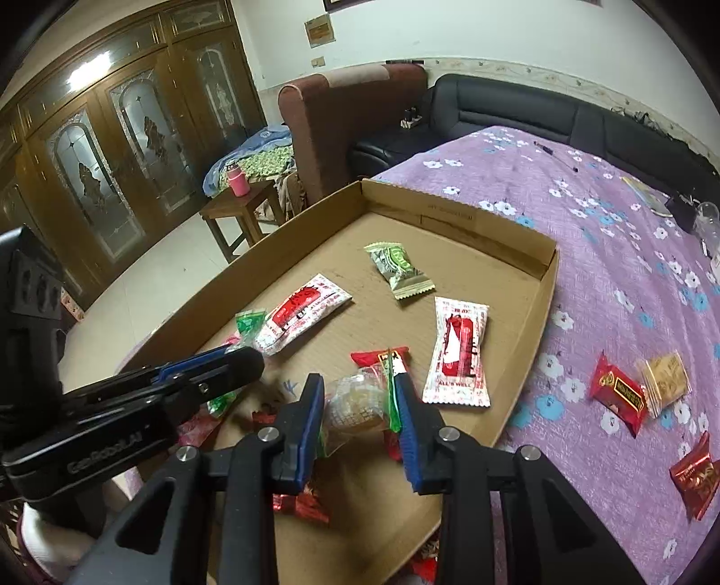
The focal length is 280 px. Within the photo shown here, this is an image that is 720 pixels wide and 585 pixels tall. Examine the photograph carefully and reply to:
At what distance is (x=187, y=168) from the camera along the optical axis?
2.180 meters

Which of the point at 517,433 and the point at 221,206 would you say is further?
the point at 221,206

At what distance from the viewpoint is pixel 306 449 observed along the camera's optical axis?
76 mm

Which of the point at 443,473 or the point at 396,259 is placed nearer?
the point at 443,473

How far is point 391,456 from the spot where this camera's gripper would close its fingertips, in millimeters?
44

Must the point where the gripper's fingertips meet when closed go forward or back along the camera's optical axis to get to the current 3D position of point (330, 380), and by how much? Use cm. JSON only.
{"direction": "forward", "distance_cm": 3.7}

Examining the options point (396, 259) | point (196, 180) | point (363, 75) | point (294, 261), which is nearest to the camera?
point (396, 259)

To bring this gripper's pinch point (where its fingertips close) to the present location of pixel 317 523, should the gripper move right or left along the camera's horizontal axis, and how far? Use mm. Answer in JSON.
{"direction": "left", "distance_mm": 21}

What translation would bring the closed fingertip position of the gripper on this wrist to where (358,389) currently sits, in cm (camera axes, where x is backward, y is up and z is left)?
(2.0, 0.4, 0.0)

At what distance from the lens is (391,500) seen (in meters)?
0.118

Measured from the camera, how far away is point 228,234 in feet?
5.742

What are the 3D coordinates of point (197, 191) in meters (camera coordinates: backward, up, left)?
(-2.388, 1.261, 1.659)

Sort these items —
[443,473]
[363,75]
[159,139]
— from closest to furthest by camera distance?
[443,473] < [363,75] < [159,139]

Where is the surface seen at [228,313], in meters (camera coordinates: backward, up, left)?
(-0.210, -0.002, 0.103)

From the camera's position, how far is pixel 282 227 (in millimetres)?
224

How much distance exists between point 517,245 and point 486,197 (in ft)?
0.399

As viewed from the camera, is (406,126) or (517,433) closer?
(517,433)

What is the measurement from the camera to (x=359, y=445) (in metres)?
0.139

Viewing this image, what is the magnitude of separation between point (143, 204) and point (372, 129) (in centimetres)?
233.0

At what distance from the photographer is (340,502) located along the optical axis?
120 mm

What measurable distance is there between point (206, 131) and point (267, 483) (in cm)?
315.7

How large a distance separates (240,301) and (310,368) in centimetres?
9.0

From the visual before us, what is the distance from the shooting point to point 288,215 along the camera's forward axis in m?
1.475

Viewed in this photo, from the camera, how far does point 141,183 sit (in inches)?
74.05

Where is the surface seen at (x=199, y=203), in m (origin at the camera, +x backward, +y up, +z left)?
(-2.467, 1.153, 1.667)

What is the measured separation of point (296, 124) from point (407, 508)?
134.3 centimetres

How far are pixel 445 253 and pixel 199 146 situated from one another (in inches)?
119.08
